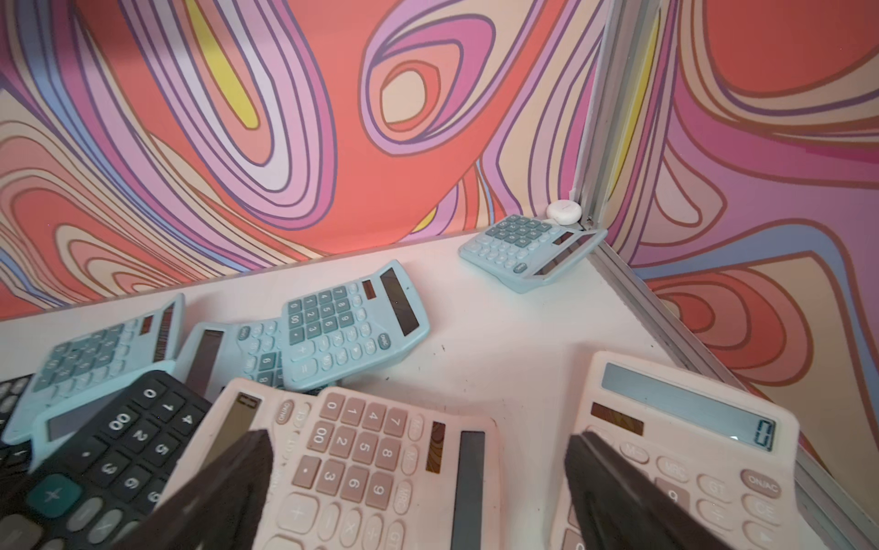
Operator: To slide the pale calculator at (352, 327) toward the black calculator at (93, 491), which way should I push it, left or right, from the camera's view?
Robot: left
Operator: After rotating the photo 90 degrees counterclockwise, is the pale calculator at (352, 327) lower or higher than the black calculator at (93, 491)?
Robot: higher
